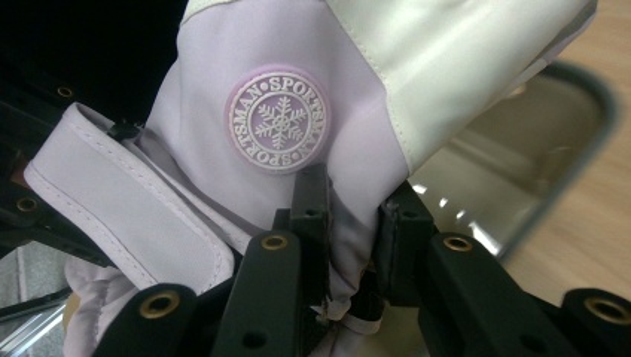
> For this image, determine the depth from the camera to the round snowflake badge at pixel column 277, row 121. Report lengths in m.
around 0.089 m
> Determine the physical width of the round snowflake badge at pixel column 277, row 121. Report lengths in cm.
around 2.7 cm
